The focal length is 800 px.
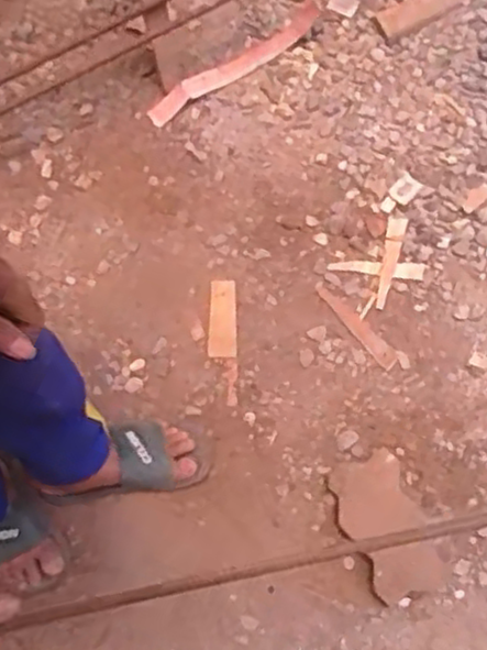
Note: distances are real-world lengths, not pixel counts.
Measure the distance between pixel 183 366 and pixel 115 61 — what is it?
1.838 feet

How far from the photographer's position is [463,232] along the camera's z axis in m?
1.320

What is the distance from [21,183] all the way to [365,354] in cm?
64.5

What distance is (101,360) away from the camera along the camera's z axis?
1297 millimetres

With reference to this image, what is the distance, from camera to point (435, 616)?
3.654 ft

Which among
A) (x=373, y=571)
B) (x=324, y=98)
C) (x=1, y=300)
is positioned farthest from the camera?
(x=324, y=98)

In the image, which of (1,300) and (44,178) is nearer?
(1,300)

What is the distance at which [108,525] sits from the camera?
3.921 feet

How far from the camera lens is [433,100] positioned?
55.04 inches

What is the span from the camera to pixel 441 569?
1.082 meters

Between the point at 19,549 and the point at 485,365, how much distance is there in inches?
29.74

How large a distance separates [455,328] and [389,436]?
21.3 cm

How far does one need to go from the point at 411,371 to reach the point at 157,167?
1.833ft

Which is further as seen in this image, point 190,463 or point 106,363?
point 106,363

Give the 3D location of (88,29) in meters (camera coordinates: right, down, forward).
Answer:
(-0.273, -0.527, 1.472)

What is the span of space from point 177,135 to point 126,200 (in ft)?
0.486

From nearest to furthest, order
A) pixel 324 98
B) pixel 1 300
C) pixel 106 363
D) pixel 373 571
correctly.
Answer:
pixel 1 300, pixel 373 571, pixel 106 363, pixel 324 98

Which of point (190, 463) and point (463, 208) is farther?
point (463, 208)

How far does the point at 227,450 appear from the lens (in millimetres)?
1208

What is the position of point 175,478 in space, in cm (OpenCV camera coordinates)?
(-9.6, 22.0, 115.3)

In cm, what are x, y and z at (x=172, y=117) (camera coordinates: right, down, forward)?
(-12.3, -36.5, 143.2)

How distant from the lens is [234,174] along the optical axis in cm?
139.6

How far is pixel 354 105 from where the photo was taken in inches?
55.60
